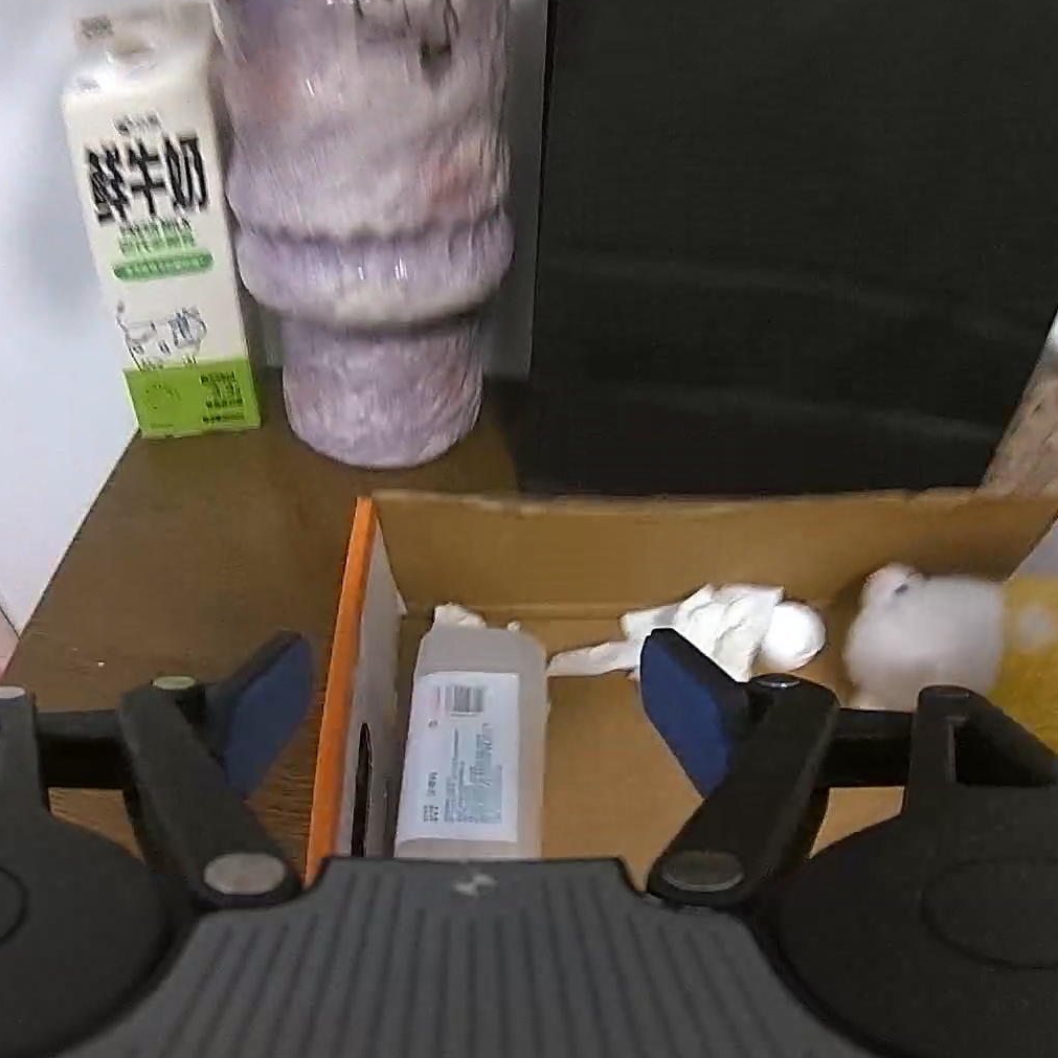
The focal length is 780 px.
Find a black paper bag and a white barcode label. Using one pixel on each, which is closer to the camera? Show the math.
Black paper bag: at (840, 75), depth: about 25.3 cm
White barcode label: at (463, 718), depth: about 22.1 cm
Depths: 22.1 < 25.3
Closer to the camera: white barcode label
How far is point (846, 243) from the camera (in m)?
0.297
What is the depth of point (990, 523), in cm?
29.4
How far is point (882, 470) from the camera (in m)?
0.365
